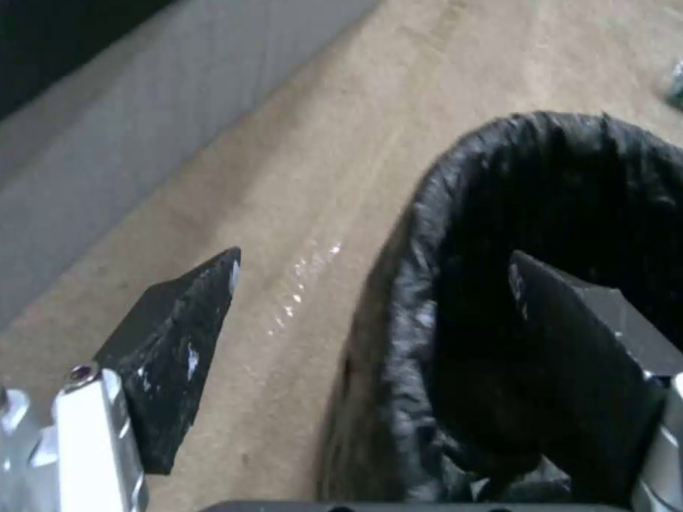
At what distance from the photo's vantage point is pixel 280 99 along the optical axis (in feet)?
1.902

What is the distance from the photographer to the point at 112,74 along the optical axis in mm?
305

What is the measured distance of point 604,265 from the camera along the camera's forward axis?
0.765ft

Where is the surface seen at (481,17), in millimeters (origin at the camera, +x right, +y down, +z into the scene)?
(315, -404, 818)

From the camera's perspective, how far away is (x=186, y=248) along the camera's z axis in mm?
432

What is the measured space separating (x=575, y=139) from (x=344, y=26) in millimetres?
556

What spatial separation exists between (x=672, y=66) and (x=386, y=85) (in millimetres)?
759

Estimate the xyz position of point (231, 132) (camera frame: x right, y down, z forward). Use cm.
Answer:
(-15.7, -13.3, 52.8)

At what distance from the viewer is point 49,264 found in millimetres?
346

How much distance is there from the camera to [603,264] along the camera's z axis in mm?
233

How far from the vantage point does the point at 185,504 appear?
0.316m

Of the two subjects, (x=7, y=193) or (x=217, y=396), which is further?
(x=217, y=396)

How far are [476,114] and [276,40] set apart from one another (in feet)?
1.187

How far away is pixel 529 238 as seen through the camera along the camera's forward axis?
0.227 meters

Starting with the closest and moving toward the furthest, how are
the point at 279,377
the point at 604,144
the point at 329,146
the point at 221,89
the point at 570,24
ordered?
the point at 604,144 < the point at 279,377 < the point at 221,89 < the point at 329,146 < the point at 570,24

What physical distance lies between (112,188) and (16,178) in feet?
0.293

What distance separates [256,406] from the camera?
0.364 metres

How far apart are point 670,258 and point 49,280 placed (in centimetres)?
50.1

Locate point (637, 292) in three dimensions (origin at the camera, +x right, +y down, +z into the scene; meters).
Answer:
(0.192, 0.018, 0.230)

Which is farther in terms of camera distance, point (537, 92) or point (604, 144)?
point (537, 92)

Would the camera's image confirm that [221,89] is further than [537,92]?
No

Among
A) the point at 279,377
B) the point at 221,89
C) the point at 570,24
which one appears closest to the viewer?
the point at 279,377

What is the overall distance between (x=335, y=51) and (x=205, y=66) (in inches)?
12.61
